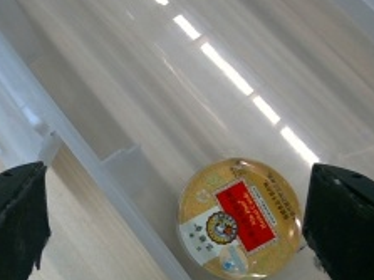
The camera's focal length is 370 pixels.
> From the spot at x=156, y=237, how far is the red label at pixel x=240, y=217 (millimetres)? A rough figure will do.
Roughly 56 mm.
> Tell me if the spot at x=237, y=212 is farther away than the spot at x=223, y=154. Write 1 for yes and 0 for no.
0
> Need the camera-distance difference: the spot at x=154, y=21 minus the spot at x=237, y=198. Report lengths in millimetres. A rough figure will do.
Roughly 61 mm.
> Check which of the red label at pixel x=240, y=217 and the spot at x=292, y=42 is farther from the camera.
The spot at x=292, y=42.
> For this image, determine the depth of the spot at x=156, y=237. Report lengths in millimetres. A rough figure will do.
Roughly 227 mm.
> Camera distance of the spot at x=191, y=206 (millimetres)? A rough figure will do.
Roughly 207 mm.
